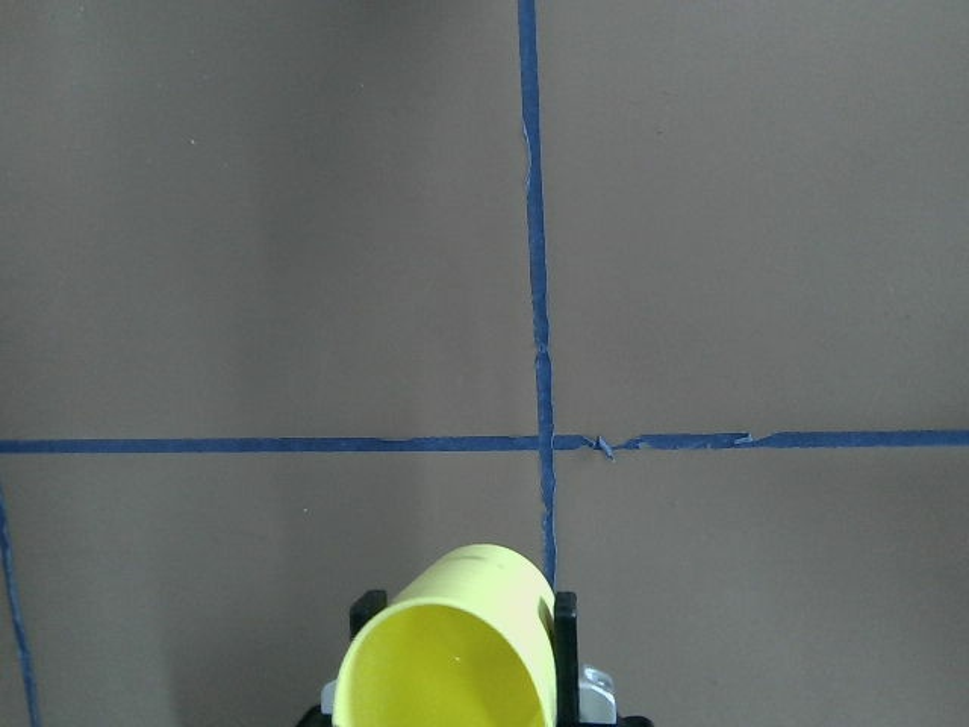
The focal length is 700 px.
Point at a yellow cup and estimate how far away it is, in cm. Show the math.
Position in the image: (456, 655)
Opposite edges: (356, 636), (548, 636)
Apparent span = 548 - 356 = 192 px
Physical span: about 6.3 cm
Depth = focal length * physical span / apparent span = 700 * 6.3 / 192 = 23.0 cm
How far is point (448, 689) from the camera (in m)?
0.254
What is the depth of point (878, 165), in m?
0.398
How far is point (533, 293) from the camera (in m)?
0.435
